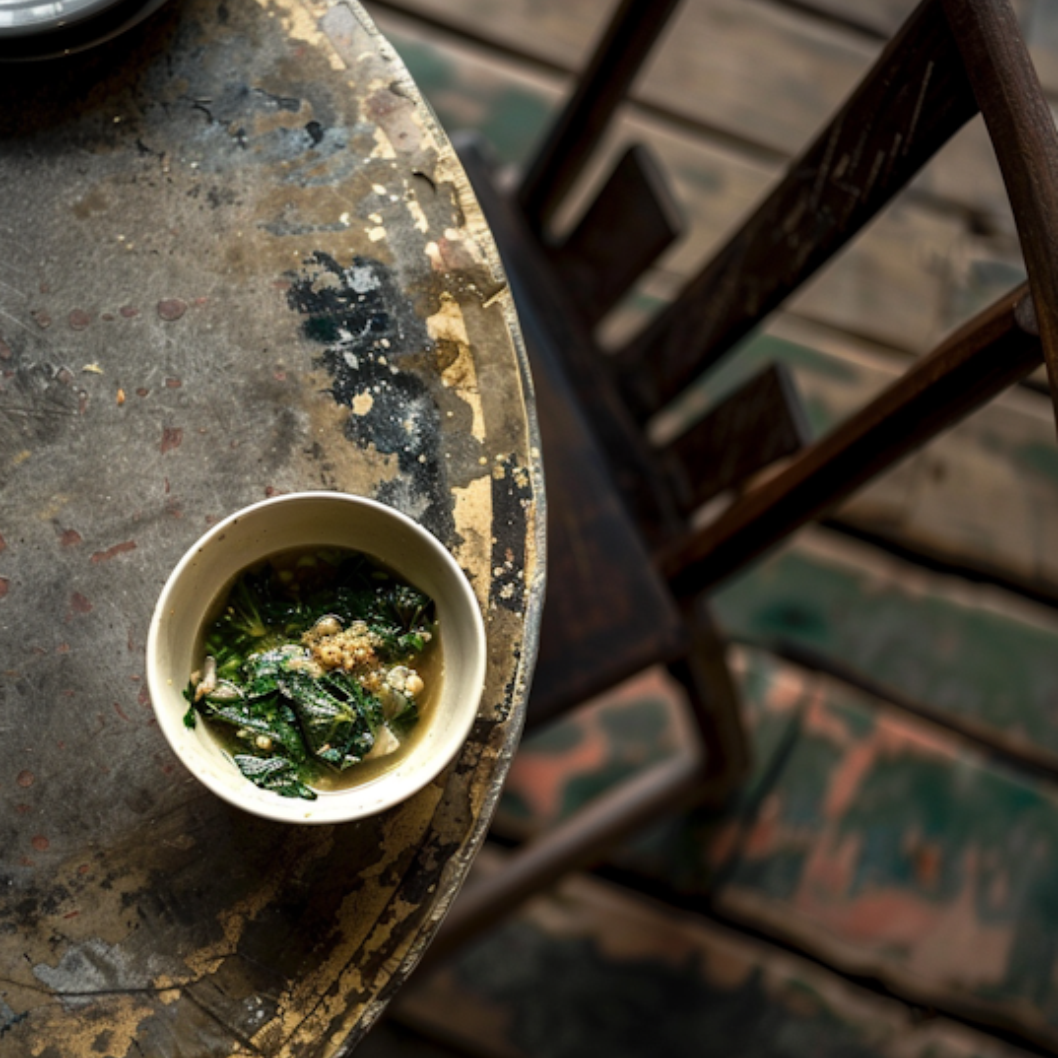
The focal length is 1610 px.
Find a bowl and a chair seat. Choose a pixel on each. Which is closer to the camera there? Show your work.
Bowl: pixel (316, 532), depth ~ 64.4 cm
Chair seat: pixel (582, 511), depth ~ 83.7 cm
Comparison: 64.4 < 83.7
Closer to the camera: bowl
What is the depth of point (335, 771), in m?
0.64
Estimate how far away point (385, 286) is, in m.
0.68
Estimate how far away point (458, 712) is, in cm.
62.3
